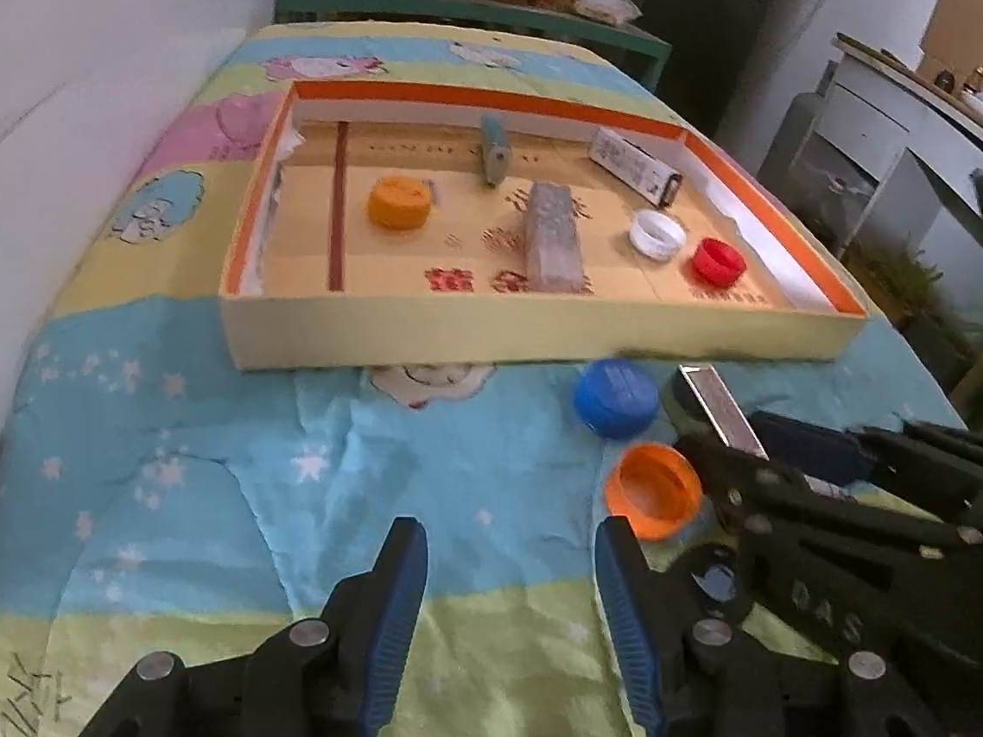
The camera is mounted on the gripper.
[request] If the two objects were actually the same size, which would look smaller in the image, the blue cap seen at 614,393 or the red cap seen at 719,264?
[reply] the red cap
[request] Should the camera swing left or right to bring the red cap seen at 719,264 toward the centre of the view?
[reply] right
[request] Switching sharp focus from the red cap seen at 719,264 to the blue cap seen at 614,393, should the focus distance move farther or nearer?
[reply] nearer
